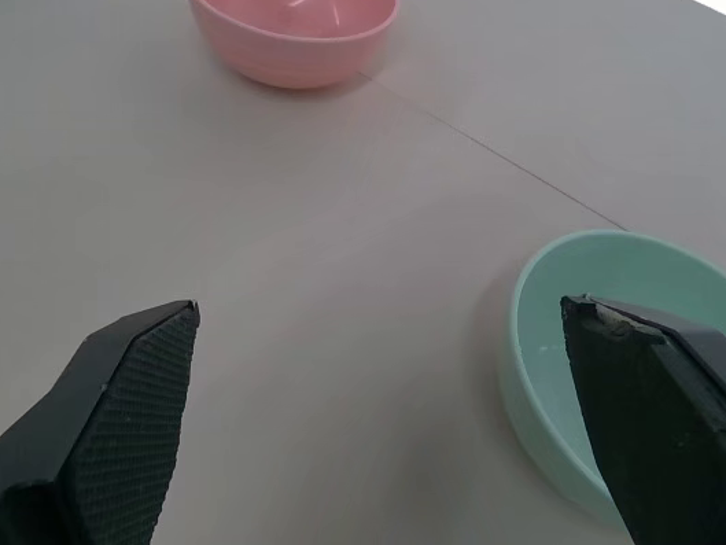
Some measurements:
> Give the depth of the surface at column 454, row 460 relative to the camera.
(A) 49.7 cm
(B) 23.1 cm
B
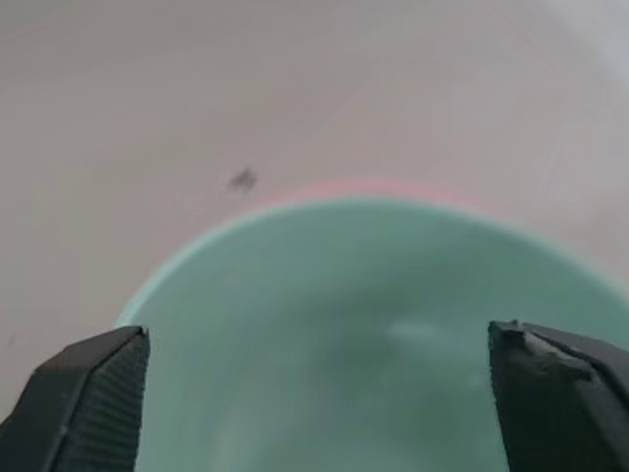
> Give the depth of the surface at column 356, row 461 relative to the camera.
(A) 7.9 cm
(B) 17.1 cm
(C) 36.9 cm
B
